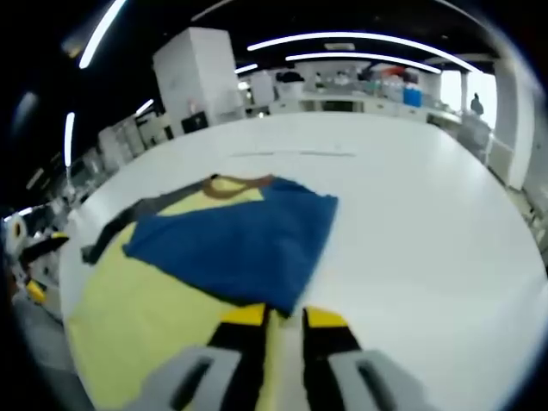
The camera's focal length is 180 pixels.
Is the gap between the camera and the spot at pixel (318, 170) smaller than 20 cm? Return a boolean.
false
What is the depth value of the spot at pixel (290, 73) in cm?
around 346.0 cm
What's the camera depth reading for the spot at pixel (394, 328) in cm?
around 8.5 cm
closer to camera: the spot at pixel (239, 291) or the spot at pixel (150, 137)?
the spot at pixel (239, 291)
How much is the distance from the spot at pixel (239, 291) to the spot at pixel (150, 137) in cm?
around 627.7 cm
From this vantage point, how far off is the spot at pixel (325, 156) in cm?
around 33.6 cm
